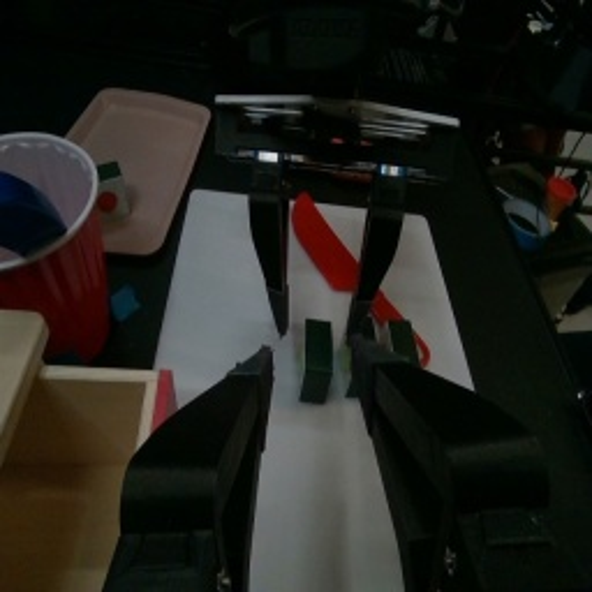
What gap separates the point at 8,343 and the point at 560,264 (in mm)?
802

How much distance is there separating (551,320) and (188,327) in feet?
1.126

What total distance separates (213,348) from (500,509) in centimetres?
24.1

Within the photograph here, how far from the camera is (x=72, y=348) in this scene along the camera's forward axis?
24.5 centimetres

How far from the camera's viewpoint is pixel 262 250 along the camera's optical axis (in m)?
0.231

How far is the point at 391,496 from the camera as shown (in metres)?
0.109

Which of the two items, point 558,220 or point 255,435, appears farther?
point 558,220

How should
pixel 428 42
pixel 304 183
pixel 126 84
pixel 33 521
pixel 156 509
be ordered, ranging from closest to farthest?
pixel 156 509, pixel 33 521, pixel 304 183, pixel 126 84, pixel 428 42

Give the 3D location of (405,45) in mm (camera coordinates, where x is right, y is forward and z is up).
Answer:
(199, 646, 353)

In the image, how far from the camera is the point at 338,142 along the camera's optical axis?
0.199 meters

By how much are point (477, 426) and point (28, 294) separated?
0.748 feet

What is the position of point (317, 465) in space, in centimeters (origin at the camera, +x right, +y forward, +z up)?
(1.5, 24.9, -8.6)

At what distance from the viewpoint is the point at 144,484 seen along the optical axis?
7.1 cm

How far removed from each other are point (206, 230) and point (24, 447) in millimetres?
199

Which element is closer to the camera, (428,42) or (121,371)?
(121,371)

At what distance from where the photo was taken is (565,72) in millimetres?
549

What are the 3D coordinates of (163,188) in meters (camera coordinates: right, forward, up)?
(-0.141, 0.374, 0.090)

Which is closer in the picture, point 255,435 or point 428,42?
point 255,435

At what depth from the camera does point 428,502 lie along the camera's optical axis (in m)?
0.104

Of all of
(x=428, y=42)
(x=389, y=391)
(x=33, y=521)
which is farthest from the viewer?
(x=428, y=42)

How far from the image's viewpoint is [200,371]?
274mm

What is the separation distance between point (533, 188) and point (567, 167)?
19.18 inches

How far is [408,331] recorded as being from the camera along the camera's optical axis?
10.43 inches
